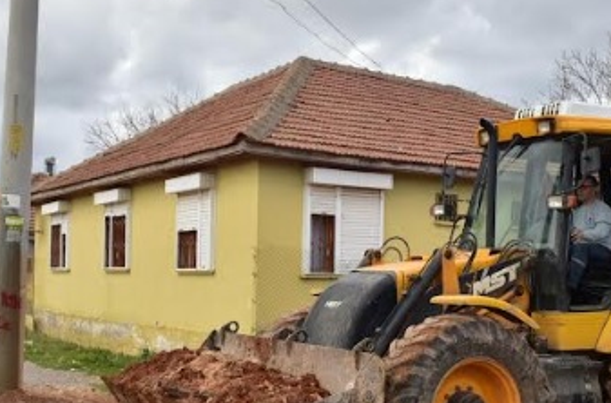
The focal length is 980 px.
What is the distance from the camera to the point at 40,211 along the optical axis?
22360 millimetres

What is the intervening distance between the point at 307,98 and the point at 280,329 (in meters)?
8.57

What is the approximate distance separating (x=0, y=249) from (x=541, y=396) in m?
7.35

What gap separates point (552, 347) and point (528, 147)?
60.0 inches

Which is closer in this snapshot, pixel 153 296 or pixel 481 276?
pixel 481 276

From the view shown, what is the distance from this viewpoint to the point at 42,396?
11.5m

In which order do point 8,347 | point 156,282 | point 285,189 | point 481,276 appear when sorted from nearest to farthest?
point 481,276, point 8,347, point 285,189, point 156,282

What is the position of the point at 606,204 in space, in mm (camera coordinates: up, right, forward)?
(-20, 2304, 7377)

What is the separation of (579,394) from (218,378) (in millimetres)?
2711

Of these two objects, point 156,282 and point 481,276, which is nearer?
point 481,276

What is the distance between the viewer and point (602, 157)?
7.41 m

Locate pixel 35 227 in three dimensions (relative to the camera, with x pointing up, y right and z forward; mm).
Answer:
(-643, -6309, 23292)

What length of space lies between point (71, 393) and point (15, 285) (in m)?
1.58

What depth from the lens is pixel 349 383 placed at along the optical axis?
5.70m

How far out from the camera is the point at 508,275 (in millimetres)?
6912

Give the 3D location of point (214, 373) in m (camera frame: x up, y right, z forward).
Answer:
(-1.08, -0.57, 6.12)

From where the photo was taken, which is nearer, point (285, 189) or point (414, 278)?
point (414, 278)

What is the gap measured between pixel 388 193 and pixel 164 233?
3.84m

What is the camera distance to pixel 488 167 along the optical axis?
7639mm

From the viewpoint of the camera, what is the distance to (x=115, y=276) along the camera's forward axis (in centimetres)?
1793

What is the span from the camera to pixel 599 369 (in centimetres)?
718

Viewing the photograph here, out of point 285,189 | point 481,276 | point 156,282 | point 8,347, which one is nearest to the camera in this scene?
point 481,276

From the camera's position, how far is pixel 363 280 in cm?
697
